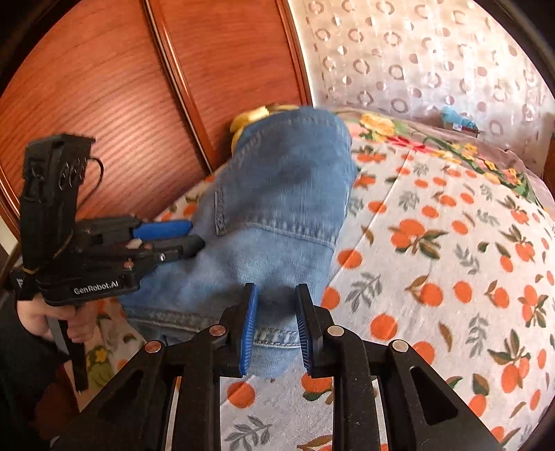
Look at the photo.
**Estimate how far from the lens the floral blanket at (433, 142) is. Report lengths in mm. Format: JSON**
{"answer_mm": 764}

**depth check: the spot at (113, 295) vs the spot at (373, 64), which is farther
Format: JSON**
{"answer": "spot at (373, 64)"}

**The spot at (423, 95) farther than the spot at (379, 145) by, in mm? Format: JSON**
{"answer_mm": 835}

**How far from the camera would you say the spot at (461, 231) is, in mm? Format: JSON**
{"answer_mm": 180}

**i need the depth for the spot at (197, 233)
Report lengths in mm. Format: JSON**
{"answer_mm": 198}

**does the spot at (228, 261) exceed 210 mm in distance from the camera
Format: JSON**
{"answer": false}

**How far apart, point to point, are the spot at (197, 233) and the floral blanket at (433, 142), in mm? Format: JSON**
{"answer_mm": 1098}

